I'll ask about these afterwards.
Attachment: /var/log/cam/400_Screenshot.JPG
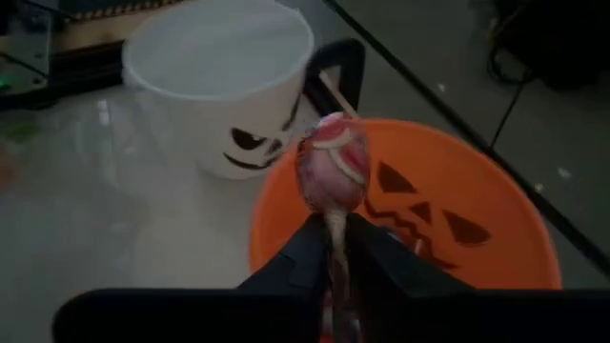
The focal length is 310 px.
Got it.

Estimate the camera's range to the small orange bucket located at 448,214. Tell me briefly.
Roughly 21 cm from the viewpoint.
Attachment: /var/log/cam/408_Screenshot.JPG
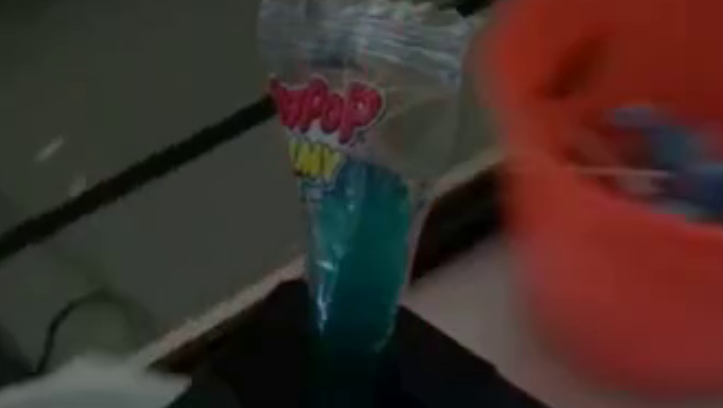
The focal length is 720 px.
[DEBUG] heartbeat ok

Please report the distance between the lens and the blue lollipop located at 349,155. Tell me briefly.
Roughly 9 cm.
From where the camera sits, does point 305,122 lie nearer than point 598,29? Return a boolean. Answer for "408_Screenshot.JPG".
true
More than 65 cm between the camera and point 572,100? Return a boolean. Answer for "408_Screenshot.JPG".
false
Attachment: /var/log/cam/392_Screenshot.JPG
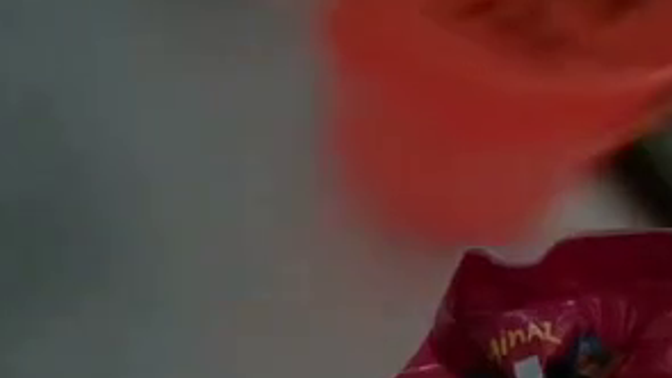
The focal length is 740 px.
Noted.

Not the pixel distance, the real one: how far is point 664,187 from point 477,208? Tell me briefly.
The distance is about 11 cm.
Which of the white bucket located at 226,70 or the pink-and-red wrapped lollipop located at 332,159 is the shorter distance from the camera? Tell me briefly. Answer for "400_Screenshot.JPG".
The pink-and-red wrapped lollipop is the nearer one.
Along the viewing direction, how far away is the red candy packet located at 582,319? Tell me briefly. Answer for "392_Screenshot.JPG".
Estimated at 10 cm.
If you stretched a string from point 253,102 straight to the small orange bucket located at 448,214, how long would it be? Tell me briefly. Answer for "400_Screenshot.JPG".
Roughly 15 cm in a straight line.
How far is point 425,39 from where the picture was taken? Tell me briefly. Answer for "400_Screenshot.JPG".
About 202 cm.
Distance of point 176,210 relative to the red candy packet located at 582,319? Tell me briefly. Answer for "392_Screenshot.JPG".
That's roughly 22 cm.
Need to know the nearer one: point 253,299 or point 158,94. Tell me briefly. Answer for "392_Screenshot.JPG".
Point 253,299 sits closer.
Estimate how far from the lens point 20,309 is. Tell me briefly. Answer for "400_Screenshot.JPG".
Looks like 23 cm.
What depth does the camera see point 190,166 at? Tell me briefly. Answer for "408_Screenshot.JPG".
About 156 cm.
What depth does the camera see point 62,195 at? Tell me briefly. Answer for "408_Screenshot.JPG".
It's roughly 153 cm from the lens.
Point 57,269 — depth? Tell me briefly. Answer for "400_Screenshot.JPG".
I'd say 25 cm.
